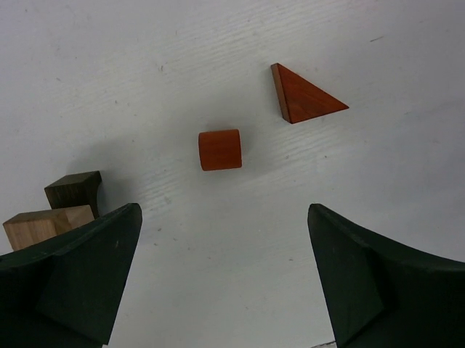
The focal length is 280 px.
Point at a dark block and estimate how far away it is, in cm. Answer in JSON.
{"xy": [73, 190], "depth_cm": 20.6}
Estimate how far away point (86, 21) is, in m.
0.201
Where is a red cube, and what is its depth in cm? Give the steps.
Pixel: (219, 150)
Endpoints: (199, 152), (240, 148)
Size in the image = √((240 - 199)² + (152 - 148)²) = 41 px
Real size ≈ 2.9 cm
Distance from the camera = focal length · real size / size in the image = 280 · 2.9 / 41 = 19.8 cm
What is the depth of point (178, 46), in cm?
20.9
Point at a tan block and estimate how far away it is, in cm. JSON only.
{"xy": [47, 224], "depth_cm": 16.7}
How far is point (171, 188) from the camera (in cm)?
23.9
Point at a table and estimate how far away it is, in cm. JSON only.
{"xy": [219, 43], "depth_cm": 21.2}
